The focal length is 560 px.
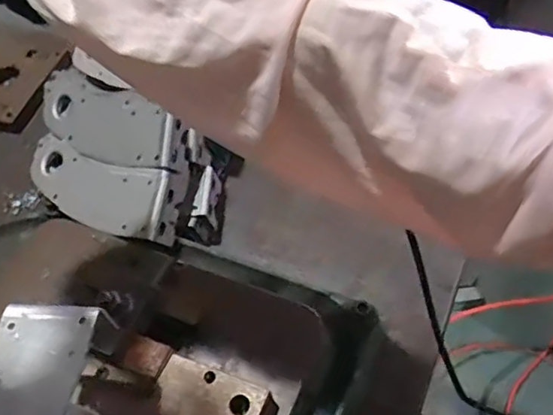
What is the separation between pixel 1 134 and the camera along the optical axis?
0.729m

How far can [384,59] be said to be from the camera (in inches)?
9.29

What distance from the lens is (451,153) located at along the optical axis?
231mm

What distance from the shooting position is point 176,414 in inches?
16.31

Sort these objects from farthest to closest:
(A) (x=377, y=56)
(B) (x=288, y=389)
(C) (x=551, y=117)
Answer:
(B) (x=288, y=389) → (A) (x=377, y=56) → (C) (x=551, y=117)

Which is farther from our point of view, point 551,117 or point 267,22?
point 267,22

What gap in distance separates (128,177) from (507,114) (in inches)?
16.20

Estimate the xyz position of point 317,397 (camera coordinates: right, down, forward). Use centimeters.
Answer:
(3.4, 15.8, 47.0)

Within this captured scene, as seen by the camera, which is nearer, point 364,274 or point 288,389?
point 288,389

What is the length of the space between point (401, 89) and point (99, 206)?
0.398m

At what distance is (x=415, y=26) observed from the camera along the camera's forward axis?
230mm

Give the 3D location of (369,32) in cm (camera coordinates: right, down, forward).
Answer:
(3.9, -7.3, 23.5)

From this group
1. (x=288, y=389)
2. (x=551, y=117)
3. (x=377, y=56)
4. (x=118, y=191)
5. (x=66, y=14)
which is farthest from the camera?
(x=118, y=191)

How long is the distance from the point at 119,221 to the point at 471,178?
0.388 metres

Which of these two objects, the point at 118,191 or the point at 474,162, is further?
the point at 118,191

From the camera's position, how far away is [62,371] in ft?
1.113

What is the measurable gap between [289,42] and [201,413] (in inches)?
11.21

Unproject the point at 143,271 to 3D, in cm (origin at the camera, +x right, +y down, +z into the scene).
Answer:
(-11.6, 5.5, 50.0)

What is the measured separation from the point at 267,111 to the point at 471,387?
1.183 m

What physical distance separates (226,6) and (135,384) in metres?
0.300

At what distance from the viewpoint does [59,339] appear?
1.151 ft

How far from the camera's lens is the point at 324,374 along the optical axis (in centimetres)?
47.2

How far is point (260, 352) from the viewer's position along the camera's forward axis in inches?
18.86
